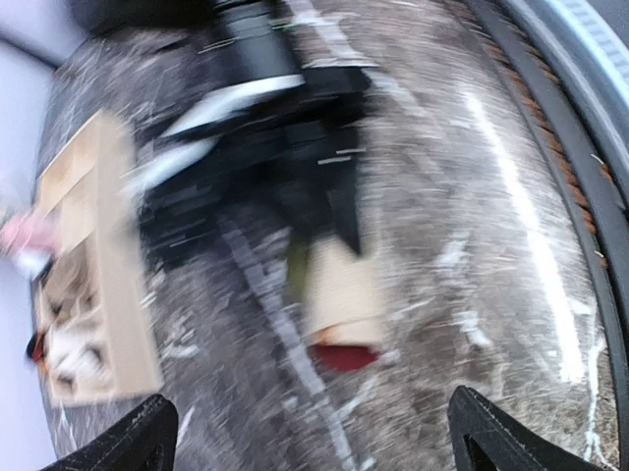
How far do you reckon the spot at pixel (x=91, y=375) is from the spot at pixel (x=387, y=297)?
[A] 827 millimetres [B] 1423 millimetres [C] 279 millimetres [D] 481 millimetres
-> C
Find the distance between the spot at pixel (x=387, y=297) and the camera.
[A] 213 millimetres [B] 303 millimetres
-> A
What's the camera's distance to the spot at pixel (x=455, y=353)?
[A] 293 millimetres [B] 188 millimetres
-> B
